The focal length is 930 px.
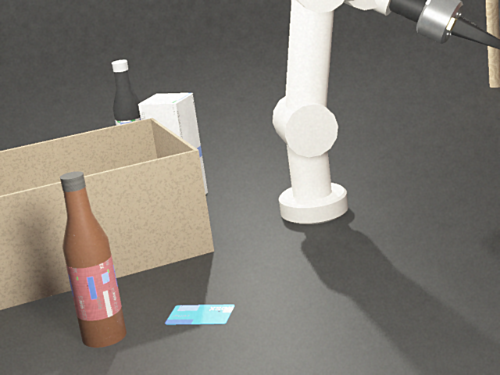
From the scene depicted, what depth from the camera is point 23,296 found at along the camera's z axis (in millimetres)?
1386

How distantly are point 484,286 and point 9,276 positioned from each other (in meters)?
0.681

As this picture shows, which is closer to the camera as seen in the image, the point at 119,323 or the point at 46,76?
the point at 119,323

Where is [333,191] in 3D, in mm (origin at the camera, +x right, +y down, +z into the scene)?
(142, 6, 1573)

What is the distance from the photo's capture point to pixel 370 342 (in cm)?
114.5

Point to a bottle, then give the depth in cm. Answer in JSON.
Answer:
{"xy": [90, 268], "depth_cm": 118.9}

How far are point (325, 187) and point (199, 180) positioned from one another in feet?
0.752

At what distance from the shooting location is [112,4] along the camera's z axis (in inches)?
184.87

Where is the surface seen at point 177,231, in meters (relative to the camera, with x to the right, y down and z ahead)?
(-0.113, 0.069, 1.451)

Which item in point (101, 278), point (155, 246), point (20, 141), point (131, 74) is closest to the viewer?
point (101, 278)

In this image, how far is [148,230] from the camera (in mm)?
1433

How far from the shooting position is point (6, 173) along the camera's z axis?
158.6cm

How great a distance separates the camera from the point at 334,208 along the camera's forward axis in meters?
1.535

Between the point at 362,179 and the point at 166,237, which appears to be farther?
the point at 362,179

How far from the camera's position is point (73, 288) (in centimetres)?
121.0

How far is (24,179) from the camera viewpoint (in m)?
1.599

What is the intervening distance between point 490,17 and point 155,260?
44.00 inches

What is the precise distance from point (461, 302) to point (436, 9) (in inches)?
22.30
